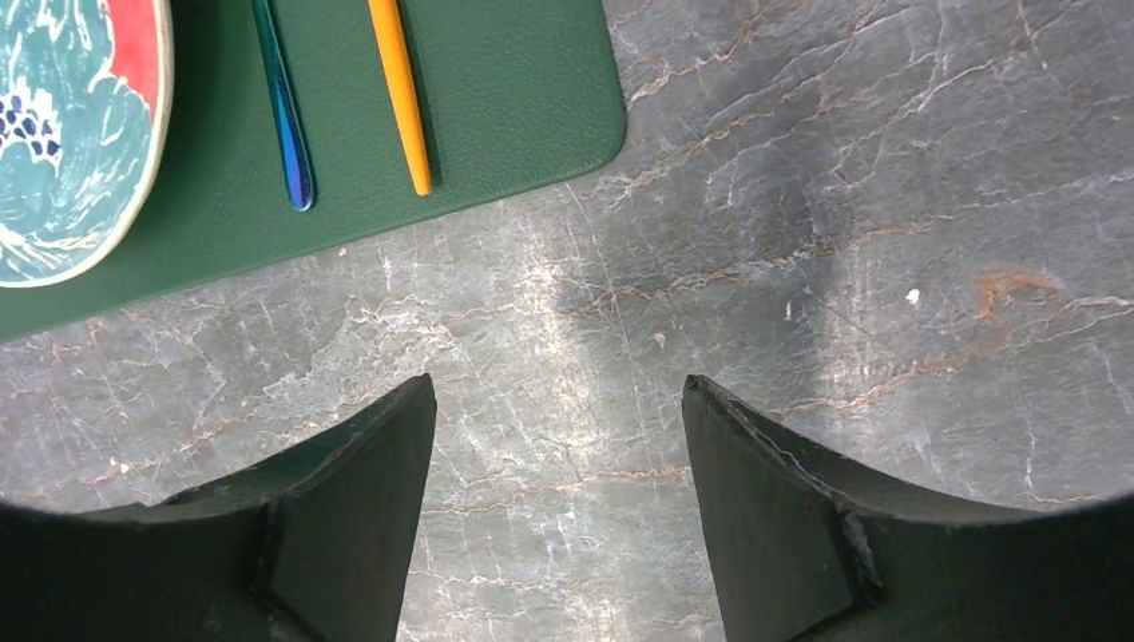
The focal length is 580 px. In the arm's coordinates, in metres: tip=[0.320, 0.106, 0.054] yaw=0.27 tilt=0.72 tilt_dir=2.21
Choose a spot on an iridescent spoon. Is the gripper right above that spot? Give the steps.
Iridescent spoon: pixel (289, 133)
Spot straight below the gripper: (601, 343)
Error right in the image ≈ -0.113 m
Error up in the image ≈ 0.070 m
Image right, in the arm's axes = (cos(yaw), sin(yaw)) = (cos(0.27), sin(0.27)) = (0.964, 0.267)
Image up, in the arm's axes = (-sin(yaw), cos(yaw)) = (-0.267, 0.964)
Move = error right * image right + error up * image up = -0.113 * (0.964, 0.267) + 0.070 * (-0.267, 0.964) = (-0.128, 0.037) m
New position = tip + move = (0.320, 0.106) + (-0.128, 0.037) = (0.192, 0.143) m
Length of the move = sqrt((-0.128)^2 + 0.037^2) = 0.133 m
Lined up (within 0.02 m)? 0.133 >= 0.02, so no
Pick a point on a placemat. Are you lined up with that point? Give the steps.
Placemat: pixel (514, 59)
Spot straight below the gripper: (601, 343)
Error right in the image ≈ -0.028 m
Error up in the image ≈ 0.090 m
Image right, in the arm's axes = (cos(yaw), sin(yaw)) = (cos(0.27), sin(0.27)) = (0.964, 0.267)
Image up, in the arm's axes = (-sin(yaw), cos(yaw)) = (-0.267, 0.964)
Move = error right * image right + error up * image up = -0.028 * (0.964, 0.267) + 0.090 * (-0.267, 0.964) = (-0.051, 0.079) m
New position = tip + move = (0.320, 0.106) + (-0.051, 0.079) = (0.269, 0.185) m
Length of the move = sqrt((-0.051)^2 + 0.079^2) = 0.094 m
Lined up (within 0.02 m)? 0.094 >= 0.02, so no
